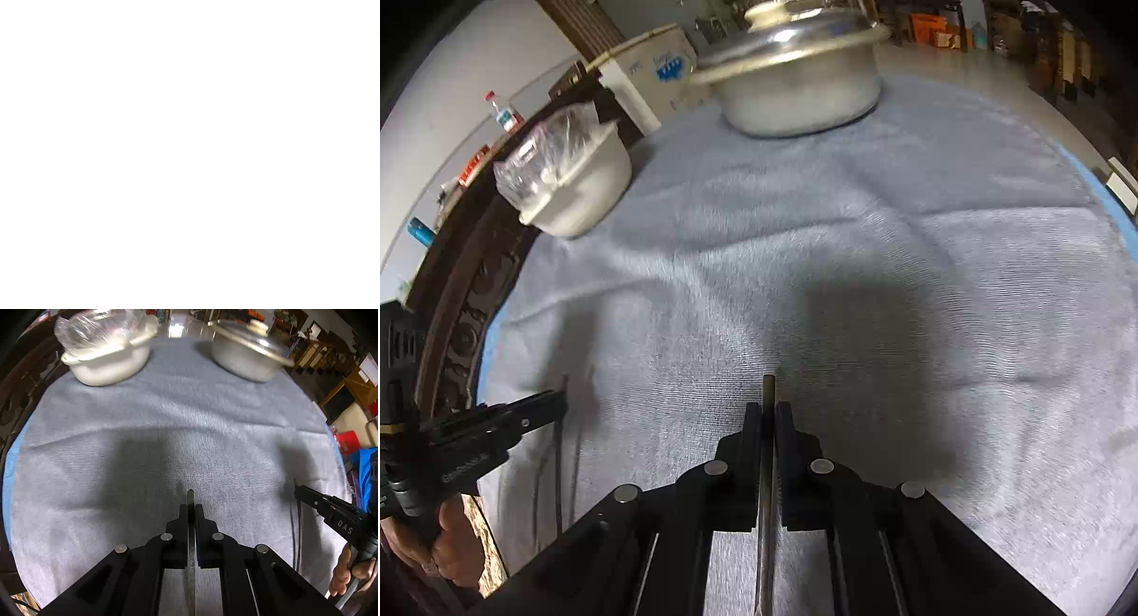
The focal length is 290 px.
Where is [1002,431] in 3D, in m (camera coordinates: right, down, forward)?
(0.110, 0.045, 0.096)

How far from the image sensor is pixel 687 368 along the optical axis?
0.551ft

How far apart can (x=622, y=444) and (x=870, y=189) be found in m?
0.24

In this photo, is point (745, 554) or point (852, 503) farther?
point (745, 554)

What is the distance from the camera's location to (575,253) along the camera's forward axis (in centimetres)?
29.4

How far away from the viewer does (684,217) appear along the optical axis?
231mm

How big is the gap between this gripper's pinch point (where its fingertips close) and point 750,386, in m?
0.02

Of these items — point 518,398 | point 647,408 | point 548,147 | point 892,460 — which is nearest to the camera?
point 892,460

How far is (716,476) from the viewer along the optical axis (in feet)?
0.24

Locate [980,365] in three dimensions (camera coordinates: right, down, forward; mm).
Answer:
(103, 15, 111)

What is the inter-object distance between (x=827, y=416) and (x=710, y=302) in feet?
0.33

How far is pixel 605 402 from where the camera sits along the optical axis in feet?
0.60

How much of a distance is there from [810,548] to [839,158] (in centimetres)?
26.0

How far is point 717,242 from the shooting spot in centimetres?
20.1

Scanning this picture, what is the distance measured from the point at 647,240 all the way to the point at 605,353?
10.7 cm

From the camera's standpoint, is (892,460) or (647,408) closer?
(892,460)

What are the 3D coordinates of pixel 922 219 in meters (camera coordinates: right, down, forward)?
(0.098, -0.071, 0.152)

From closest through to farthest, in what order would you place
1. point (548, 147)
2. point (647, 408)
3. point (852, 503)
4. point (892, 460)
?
1. point (852, 503)
2. point (892, 460)
3. point (647, 408)
4. point (548, 147)

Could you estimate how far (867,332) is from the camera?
13.9 cm

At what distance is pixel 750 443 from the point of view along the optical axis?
0.09m

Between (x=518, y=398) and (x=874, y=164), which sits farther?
(x=518, y=398)

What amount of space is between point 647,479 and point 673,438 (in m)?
0.03

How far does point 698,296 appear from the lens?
0.19 metres

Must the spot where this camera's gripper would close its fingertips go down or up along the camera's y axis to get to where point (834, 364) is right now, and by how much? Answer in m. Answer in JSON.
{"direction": "up", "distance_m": 0.021}

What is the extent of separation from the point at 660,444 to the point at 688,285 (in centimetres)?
10.6

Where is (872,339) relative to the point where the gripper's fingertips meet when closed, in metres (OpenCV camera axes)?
(0.052, -0.034, 0.008)

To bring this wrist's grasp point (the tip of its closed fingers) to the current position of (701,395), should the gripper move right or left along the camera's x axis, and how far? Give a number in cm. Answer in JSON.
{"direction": "left", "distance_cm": 3.6}
